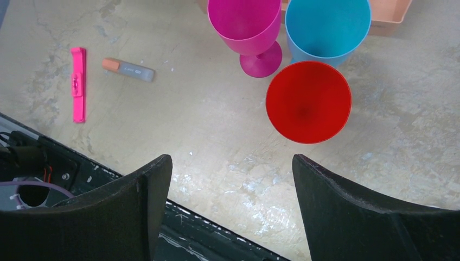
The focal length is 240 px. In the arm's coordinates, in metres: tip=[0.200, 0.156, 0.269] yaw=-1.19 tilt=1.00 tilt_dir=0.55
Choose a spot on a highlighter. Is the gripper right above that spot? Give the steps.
Highlighter: pixel (122, 67)
Where the gripper would land: (272, 155)
Gap right in the image ≈ -0.291 m
Gap up in the image ≈ 0.172 m
Image right, in the arm's axes = (cos(yaw), sin(yaw)) = (cos(-1.19), sin(-1.19)) = (0.372, -0.928)
Image up, in the arm's axes = (-sin(yaw), cos(yaw)) = (0.928, 0.372)
Move = gap right × image right + gap up × image up = -0.291 × (0.372, -0.928) + 0.172 × (0.928, 0.372) = (0.051, 0.334) m
New position = tip + move = (0.200, 0.156) + (0.051, 0.334) = (0.251, 0.490) m
Distance to move = √(0.051² + 0.334²) = 0.338 m
Lined up (within 0.02 m)? 0.338 ≥ 0.02, so no
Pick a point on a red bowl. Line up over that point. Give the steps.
Red bowl: pixel (308, 92)
Where the gripper would land: (272, 155)
Gap right in the image ≈ 0.056 m
Gap up in the image ≈ 0.075 m
Image right, in the arm's axes = (cos(yaw), sin(yaw)) = (cos(-1.19), sin(-1.19)) = (0.372, -0.928)
Image up, in the arm's axes = (-sin(yaw), cos(yaw)) = (0.928, 0.372)
Move = gap right × image right + gap up × image up = 0.056 × (0.372, -0.928) + 0.075 × (0.928, 0.372) = (0.090, -0.024) m
New position = tip + move = (0.200, 0.156) + (0.090, -0.024) = (0.290, 0.132) m
Distance to move = √(0.090² + (-0.024)²) = 0.093 m
Lined up already (within 0.02 m)? 0.093 ≥ 0.02, so no
